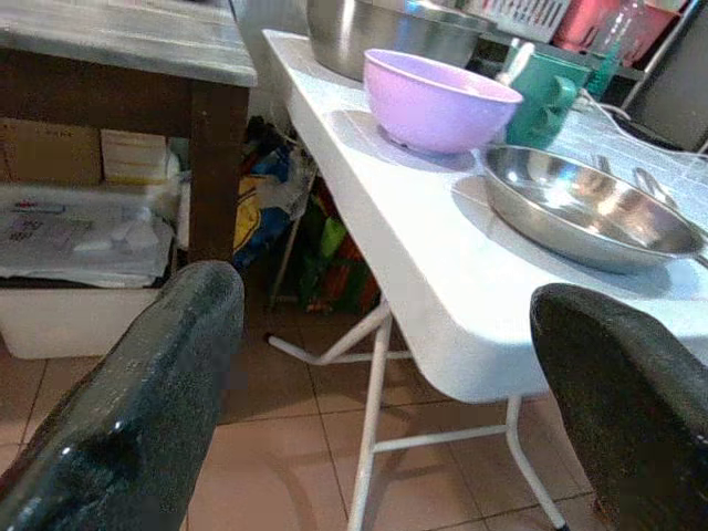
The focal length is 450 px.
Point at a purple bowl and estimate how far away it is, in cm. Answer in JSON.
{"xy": [438, 107], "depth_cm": 35.7}
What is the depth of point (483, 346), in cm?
20.9
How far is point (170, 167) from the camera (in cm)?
109.0
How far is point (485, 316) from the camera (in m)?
0.222
